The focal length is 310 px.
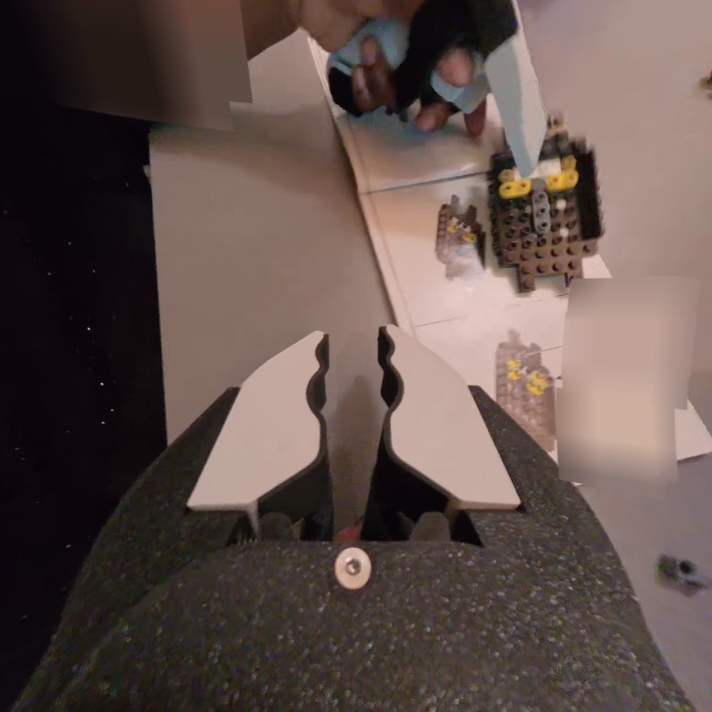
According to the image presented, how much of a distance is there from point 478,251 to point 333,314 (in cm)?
9.5

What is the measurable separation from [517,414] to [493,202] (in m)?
0.13

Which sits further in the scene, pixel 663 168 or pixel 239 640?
pixel 663 168

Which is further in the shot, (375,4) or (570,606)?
(375,4)

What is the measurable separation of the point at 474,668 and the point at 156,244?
0.23m

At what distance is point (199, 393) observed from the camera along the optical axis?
0.527 feet

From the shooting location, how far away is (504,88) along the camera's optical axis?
0.461 feet

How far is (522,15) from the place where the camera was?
265 mm

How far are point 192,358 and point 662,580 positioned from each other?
0.786 ft

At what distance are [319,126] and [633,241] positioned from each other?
0.22 meters

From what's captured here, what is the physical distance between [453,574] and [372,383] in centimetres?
11.4

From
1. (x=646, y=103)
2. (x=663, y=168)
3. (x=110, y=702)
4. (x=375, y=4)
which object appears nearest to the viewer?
(x=110, y=702)

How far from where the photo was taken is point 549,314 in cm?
16.9

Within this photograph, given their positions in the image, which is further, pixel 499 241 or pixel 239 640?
pixel 499 241

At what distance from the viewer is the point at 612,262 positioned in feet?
0.60

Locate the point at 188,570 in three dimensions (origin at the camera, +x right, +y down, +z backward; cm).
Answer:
(-2.7, 3.5, -5.0)

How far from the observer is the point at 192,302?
0.18 m

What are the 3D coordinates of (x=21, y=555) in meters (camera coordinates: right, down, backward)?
(-0.142, 0.085, -0.131)

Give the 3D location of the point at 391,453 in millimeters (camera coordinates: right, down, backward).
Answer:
(8, 23, -73)

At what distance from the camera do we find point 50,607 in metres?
0.13

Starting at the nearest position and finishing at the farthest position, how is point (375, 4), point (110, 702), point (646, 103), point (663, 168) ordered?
1. point (110, 702)
2. point (375, 4)
3. point (663, 168)
4. point (646, 103)

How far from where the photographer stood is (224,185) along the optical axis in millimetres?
208

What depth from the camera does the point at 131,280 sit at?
184 millimetres
